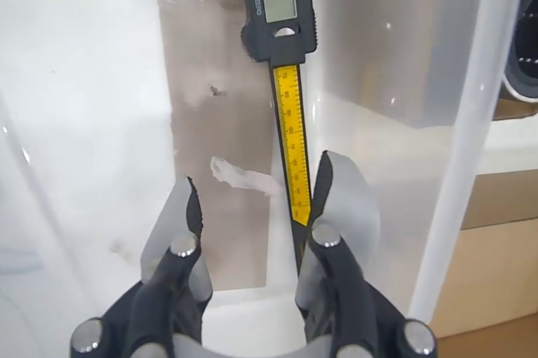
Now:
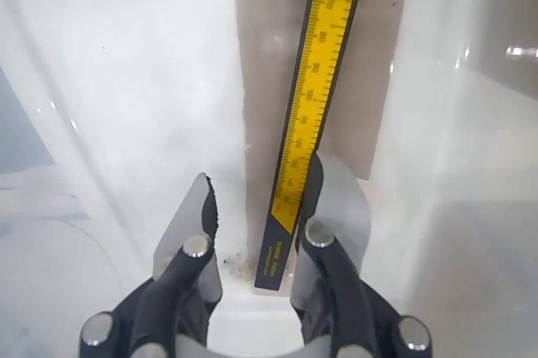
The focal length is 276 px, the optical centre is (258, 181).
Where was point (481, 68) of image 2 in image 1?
[333, 93]
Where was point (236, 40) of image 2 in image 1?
[165, 71]
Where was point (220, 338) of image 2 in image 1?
hidden
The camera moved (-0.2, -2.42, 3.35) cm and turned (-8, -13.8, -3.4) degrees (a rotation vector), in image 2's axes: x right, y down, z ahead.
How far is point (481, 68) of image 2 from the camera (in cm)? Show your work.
In image 1: (333, 93)
Lens distortion: too large to triangulate
Depth by eye ≈ 9.6 cm
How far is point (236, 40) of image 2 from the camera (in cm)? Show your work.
In image 1: (165, 71)
Lens distortion: small
Corrected for the turn = (165, 71) rotated by (8, 13.8, 3.4) degrees = (239, 26)
Parallax in y = 26 − 40 = -14 px
Pixels from centre = 26 − 181 = -155 px
Depth = (focal length × move down − pixels from centre × move ahead) / parallax = (276 × (-2.42) − (-155) × 3.35) / (-14) = (-667.92 − (-519.25)) / (-14) = -148.67 / (-14) = 10.6 cm
